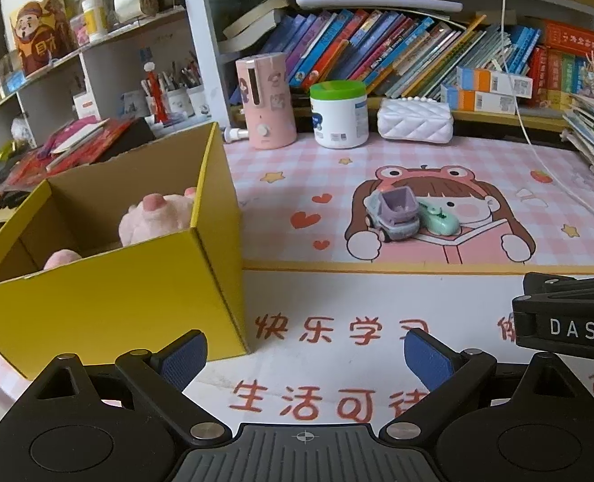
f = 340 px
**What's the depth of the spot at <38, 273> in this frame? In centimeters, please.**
16.3 centimeters

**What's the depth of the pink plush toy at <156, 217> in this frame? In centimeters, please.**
28.0 centimeters

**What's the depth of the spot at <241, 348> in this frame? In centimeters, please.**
23.6 centimeters

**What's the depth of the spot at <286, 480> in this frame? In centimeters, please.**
4.5 centimeters

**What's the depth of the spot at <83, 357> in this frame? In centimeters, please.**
21.6 centimeters

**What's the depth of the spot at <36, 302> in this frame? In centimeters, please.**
17.5 centimeters

